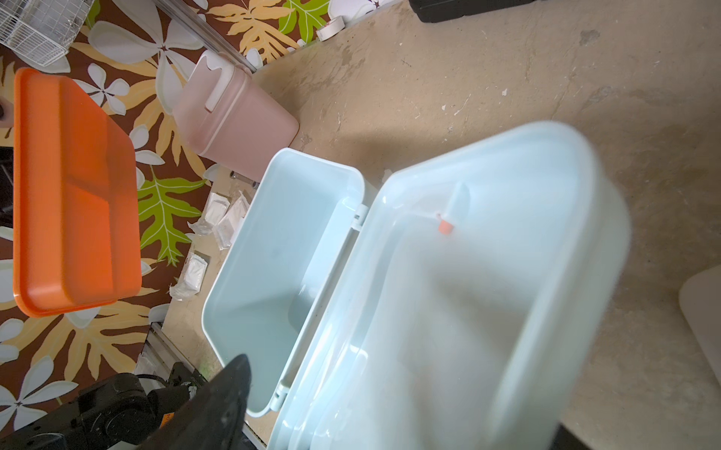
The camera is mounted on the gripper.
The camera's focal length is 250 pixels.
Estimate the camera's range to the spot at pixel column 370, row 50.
about 46.9 centimetres

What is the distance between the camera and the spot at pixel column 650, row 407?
about 17.6 centimetres

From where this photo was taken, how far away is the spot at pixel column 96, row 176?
about 27.4 centimetres

